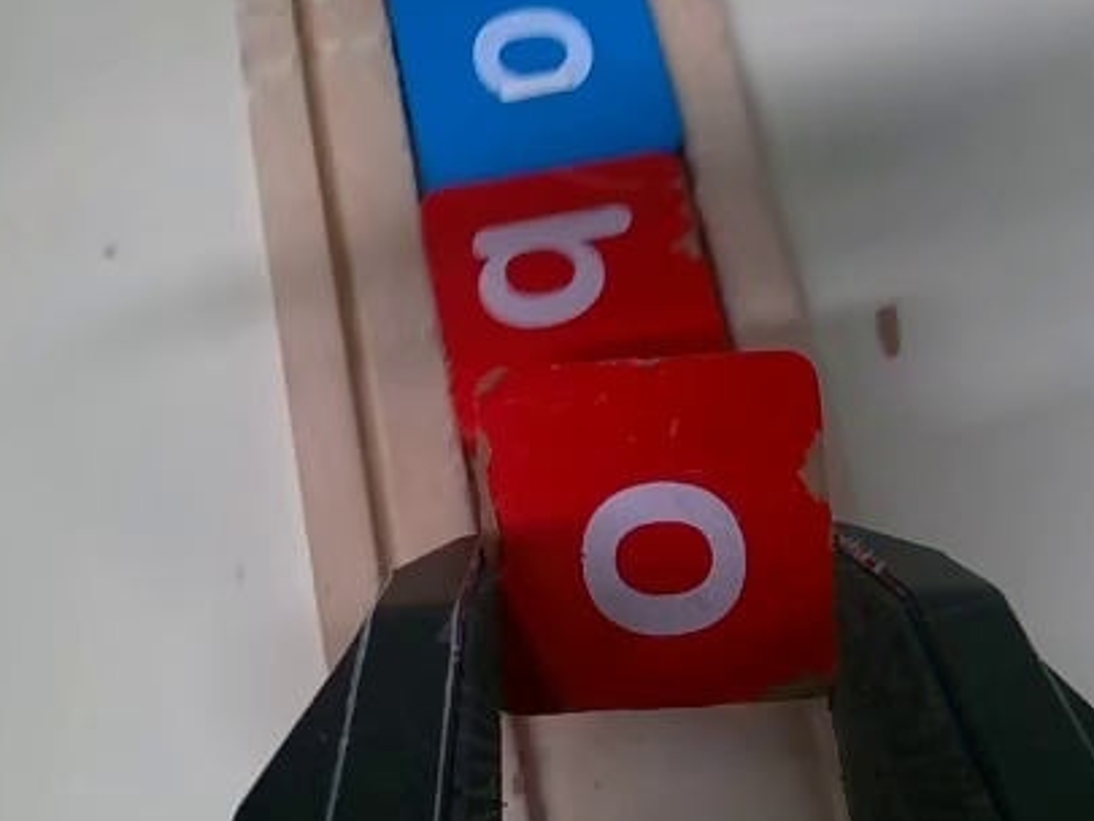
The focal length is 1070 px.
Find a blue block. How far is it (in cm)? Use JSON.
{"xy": [533, 71], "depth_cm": 13.1}
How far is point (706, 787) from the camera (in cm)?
11.7
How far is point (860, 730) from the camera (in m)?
0.088
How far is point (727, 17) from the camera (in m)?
0.144
